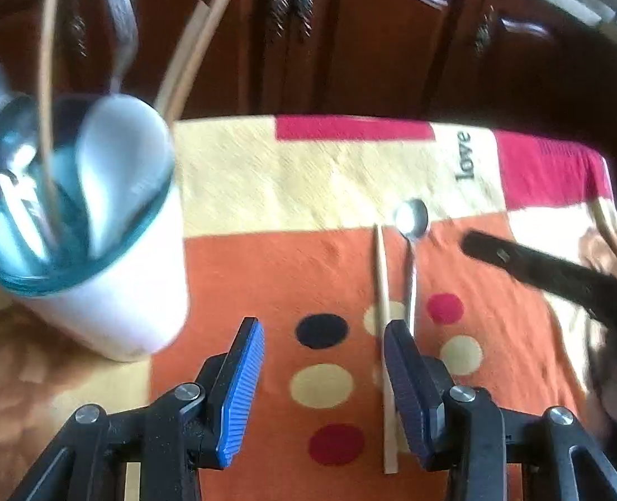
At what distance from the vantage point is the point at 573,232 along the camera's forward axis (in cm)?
33.4

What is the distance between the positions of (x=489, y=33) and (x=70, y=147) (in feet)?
2.651

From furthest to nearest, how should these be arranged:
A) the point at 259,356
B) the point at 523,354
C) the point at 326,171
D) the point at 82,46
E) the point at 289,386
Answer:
1. the point at 82,46
2. the point at 326,171
3. the point at 523,354
4. the point at 289,386
5. the point at 259,356

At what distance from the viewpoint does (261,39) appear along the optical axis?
0.568 m

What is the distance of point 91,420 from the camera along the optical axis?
0.213ft

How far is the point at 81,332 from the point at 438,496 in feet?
0.765

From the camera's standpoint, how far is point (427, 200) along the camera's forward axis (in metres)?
0.320

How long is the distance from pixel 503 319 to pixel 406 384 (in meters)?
0.220

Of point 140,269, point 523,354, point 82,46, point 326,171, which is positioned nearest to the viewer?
point 140,269

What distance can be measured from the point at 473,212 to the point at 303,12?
0.491m

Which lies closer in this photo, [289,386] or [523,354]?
[289,386]

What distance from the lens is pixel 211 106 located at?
669 millimetres

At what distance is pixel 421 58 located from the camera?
63.6 centimetres

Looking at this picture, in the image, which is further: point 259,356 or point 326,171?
point 326,171

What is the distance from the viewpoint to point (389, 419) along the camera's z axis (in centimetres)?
20.0

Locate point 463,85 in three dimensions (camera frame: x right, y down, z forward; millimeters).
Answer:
(367, -395, 695)

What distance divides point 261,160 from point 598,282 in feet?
0.870

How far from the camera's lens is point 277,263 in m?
0.271

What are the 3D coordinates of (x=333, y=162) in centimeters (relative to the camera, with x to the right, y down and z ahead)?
(2.3, -8.0, 30.5)

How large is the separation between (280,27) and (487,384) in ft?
2.125

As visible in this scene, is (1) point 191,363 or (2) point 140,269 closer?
(2) point 140,269

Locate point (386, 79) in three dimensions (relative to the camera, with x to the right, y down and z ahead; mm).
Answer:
(167, -374, 672)

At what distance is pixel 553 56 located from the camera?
24.30 inches
